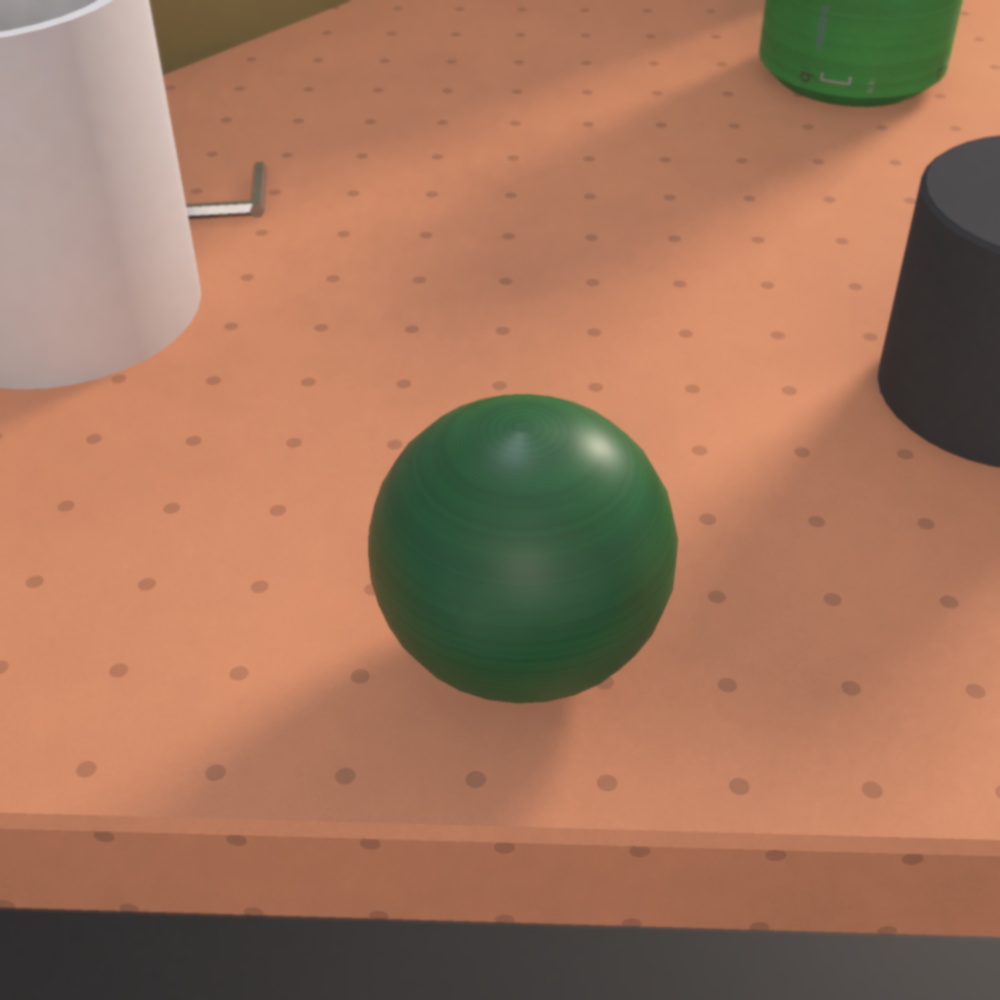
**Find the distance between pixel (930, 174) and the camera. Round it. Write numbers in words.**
Thirty centimetres

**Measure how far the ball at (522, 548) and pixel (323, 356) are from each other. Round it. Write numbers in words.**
Fourteen centimetres

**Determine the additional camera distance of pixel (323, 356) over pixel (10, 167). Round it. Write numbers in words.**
Five centimetres

